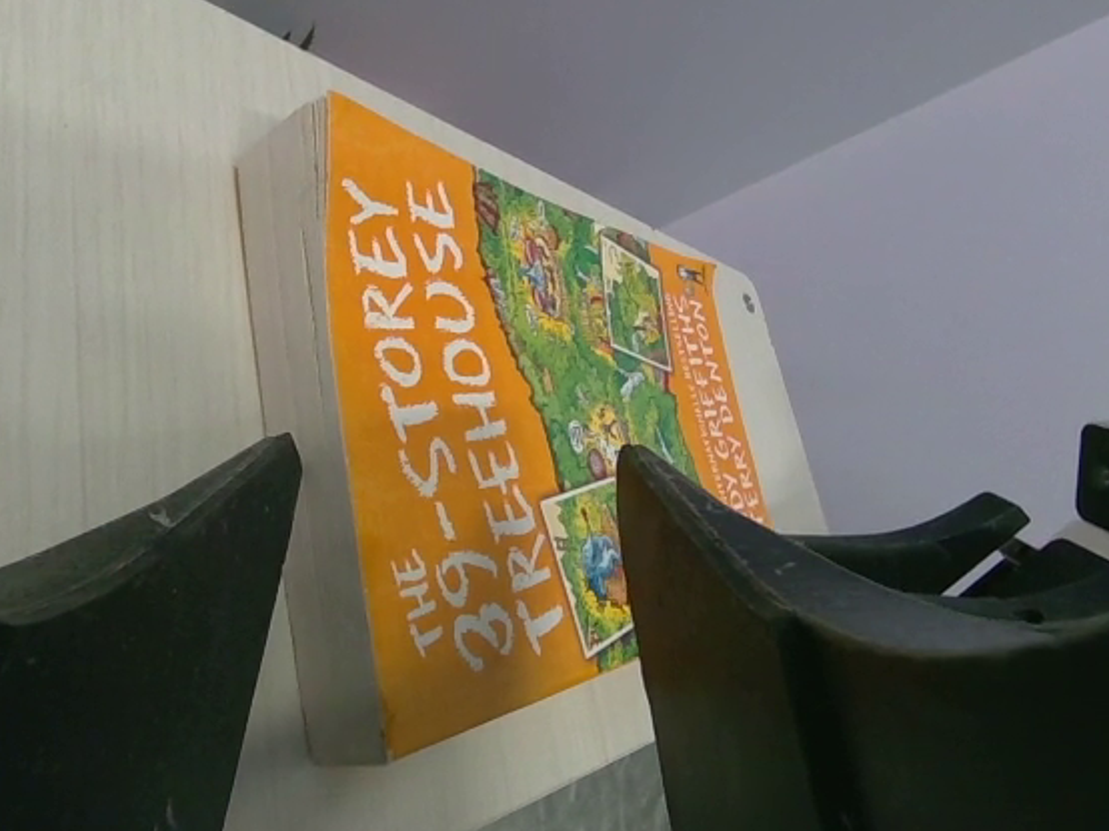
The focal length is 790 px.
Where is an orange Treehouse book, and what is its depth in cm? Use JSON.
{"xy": [467, 339], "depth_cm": 18.4}
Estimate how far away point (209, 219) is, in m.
0.17
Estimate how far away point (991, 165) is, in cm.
72.0
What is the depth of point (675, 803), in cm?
10.3
